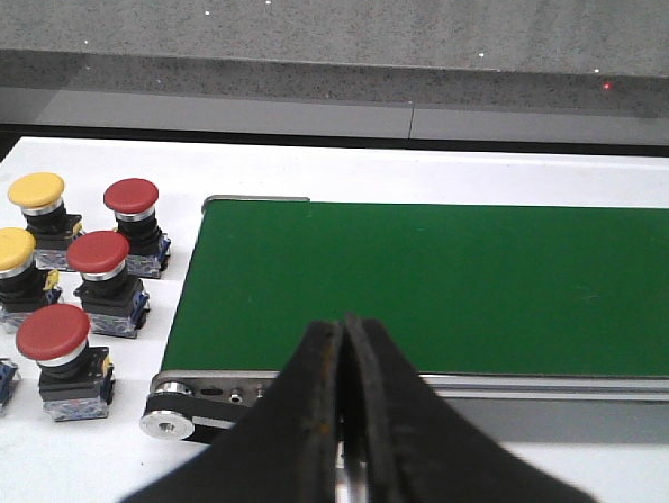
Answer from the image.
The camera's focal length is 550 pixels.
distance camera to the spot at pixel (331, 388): 0.088 meters
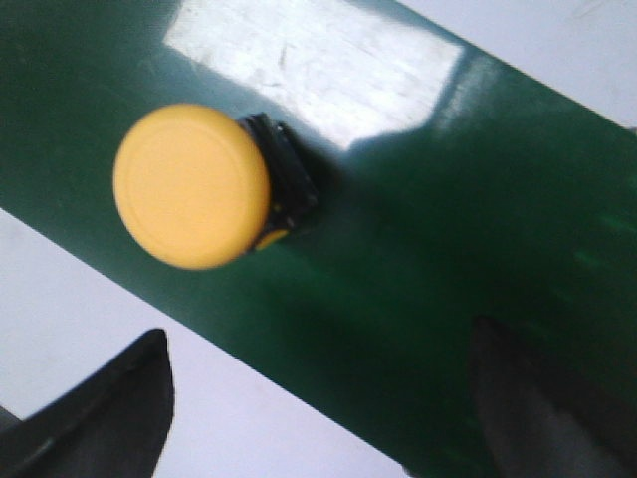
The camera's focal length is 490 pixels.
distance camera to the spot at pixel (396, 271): 0.185 meters
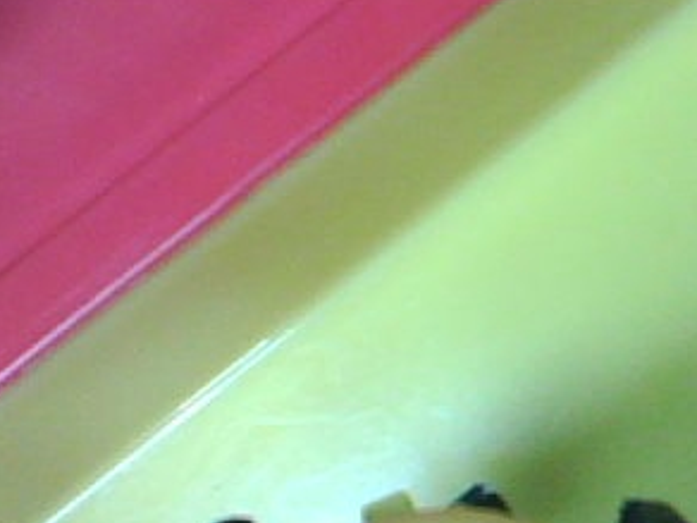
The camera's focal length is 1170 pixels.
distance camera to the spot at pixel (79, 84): 0.211 meters
